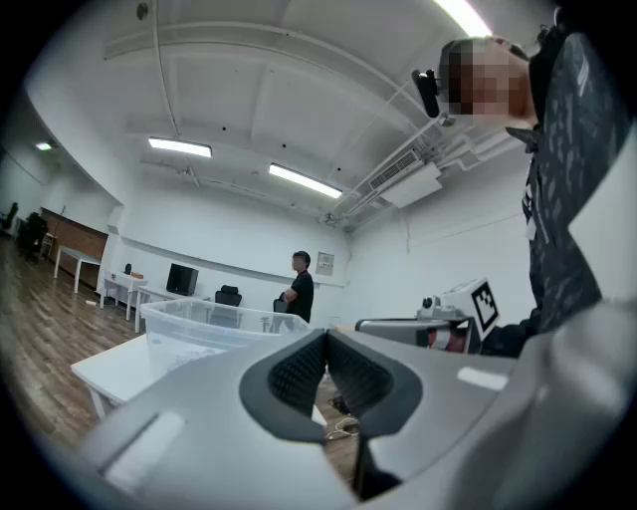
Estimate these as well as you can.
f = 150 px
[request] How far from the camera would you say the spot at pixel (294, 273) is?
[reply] 3.32 m.
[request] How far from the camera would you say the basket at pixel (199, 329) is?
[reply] 0.34 m.
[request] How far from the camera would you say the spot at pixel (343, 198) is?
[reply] 2.67 m.
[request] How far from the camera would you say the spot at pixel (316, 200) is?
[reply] 3.34 m.
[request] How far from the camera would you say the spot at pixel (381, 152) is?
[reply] 2.07 m.
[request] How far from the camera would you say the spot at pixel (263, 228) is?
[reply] 3.20 m.
